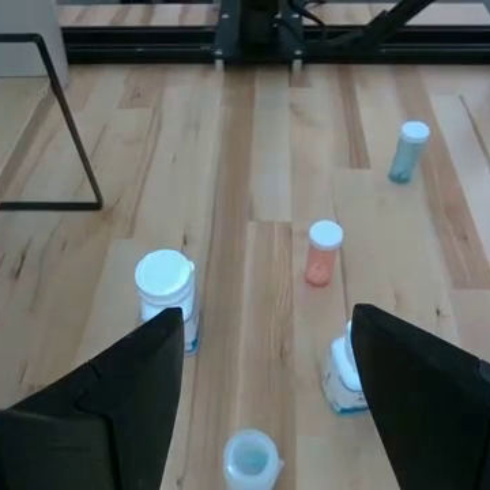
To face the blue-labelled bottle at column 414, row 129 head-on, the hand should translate 171mm to the right and 20mm up.
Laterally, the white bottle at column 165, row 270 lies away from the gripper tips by 52mm to the left.
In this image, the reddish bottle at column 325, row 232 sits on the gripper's right.
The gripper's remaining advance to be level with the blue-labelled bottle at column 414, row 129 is 343mm.
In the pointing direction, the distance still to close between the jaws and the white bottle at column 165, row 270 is 183mm.
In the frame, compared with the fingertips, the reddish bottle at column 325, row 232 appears higher.
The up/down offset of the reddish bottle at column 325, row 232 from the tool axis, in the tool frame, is 50mm down.
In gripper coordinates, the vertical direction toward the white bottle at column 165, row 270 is down.
